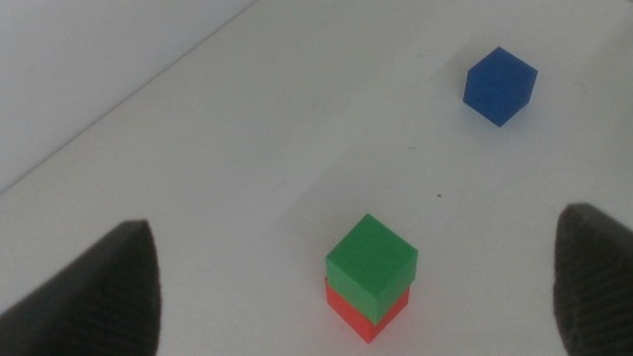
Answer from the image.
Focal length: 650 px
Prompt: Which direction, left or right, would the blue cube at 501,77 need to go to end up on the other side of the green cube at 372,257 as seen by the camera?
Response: left

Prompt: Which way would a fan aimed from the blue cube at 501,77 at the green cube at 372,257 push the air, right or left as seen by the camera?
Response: left

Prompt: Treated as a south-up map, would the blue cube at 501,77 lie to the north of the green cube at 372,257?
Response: no

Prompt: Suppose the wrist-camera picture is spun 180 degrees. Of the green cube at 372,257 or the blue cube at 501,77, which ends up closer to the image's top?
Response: the green cube

